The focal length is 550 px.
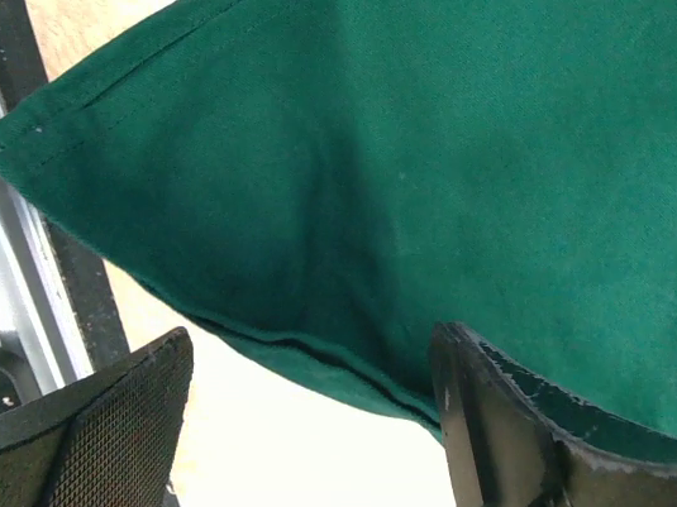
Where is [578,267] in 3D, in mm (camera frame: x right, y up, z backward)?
(81, -5, -181)

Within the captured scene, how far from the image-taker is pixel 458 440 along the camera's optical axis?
12.6cm

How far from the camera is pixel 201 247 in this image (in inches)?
7.08

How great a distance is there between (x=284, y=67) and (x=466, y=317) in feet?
0.338

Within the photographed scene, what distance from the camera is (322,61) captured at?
6.16 inches

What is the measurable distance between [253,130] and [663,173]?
0.129m

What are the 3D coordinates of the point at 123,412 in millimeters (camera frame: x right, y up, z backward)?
(-39, -29, -99)

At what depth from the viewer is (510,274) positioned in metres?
0.184

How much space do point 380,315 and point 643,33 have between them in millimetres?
118

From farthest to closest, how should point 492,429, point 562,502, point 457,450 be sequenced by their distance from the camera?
point 457,450 → point 492,429 → point 562,502

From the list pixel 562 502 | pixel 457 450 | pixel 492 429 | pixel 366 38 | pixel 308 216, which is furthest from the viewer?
pixel 308 216

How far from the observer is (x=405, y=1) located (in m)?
0.148

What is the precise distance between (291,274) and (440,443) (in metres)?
0.095

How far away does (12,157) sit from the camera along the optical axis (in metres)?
0.158

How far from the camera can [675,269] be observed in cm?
17.8

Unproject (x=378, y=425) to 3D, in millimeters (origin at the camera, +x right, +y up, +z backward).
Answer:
(16, -69, -219)

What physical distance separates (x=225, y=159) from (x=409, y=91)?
0.060 m

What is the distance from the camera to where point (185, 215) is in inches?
6.92

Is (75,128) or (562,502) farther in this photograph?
(75,128)

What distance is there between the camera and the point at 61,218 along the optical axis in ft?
0.551

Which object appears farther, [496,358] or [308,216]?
[308,216]

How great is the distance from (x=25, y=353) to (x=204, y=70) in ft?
0.447

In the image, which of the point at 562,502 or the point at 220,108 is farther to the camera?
the point at 220,108
